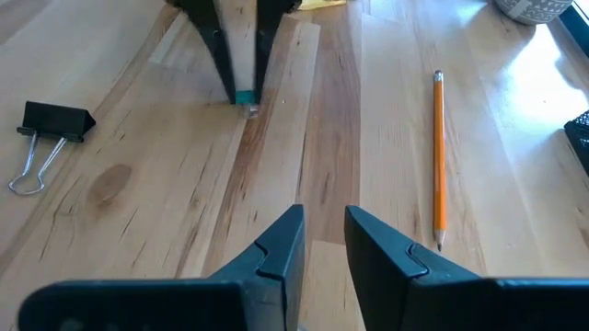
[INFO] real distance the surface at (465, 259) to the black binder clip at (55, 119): 27.0 centimetres.
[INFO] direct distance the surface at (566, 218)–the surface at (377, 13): 27.4 centimetres.
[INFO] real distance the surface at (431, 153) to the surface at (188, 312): 23.9 centimetres.
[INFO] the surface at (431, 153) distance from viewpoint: 24.1 centimetres.
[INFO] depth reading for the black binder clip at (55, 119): 17.7 centimetres.
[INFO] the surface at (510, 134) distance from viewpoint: 27.5 centimetres.
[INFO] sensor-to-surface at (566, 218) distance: 23.2 centimetres.
